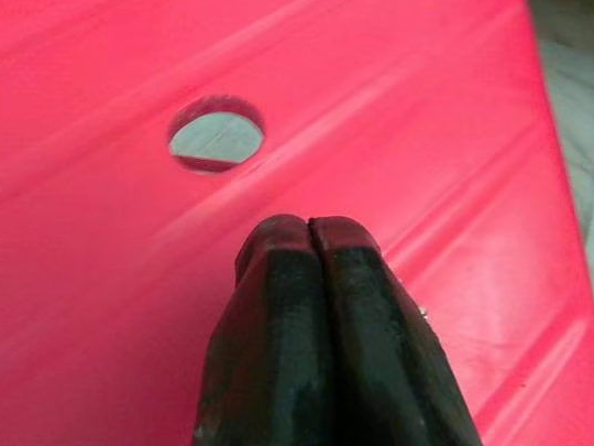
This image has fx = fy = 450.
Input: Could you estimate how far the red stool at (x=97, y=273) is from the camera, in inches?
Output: 4.4 in, roughly.
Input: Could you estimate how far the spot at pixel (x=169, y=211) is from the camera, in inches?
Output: 4.8 in, roughly.
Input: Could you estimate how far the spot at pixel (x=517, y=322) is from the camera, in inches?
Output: 5.1 in, roughly.
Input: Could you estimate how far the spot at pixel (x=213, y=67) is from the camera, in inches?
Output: 5.5 in, roughly.
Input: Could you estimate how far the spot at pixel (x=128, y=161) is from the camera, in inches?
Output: 4.9 in, roughly.
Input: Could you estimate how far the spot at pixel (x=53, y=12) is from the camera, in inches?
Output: 5.3 in, roughly.
